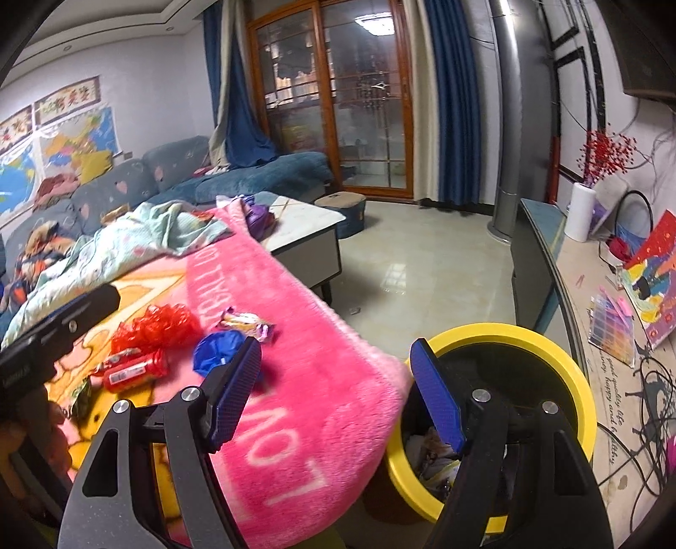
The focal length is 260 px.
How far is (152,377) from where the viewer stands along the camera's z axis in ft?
0.717

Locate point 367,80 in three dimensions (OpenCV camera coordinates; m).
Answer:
(0.287, -1.793, 1.851)

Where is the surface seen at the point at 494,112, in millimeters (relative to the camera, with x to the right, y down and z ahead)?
(1178, -1217, 1361)

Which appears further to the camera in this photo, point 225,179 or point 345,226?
point 225,179

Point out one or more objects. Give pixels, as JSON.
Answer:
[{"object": "yellow bin", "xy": [579, 380]}]

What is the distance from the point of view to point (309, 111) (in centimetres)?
223.5

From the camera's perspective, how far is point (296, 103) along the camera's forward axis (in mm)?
2234

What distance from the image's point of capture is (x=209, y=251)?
1.639ft

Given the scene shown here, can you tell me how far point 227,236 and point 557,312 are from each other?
0.831 m

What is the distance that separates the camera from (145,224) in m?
0.504

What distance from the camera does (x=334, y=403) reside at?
0.676 feet

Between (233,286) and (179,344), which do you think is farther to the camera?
(233,286)

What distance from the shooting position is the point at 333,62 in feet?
6.021

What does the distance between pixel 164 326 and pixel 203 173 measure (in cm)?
269.2

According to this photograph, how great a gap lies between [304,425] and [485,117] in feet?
7.004

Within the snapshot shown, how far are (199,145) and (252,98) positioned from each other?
88.3cm

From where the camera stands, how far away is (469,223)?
1748 mm

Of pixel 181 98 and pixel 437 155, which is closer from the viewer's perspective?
pixel 437 155
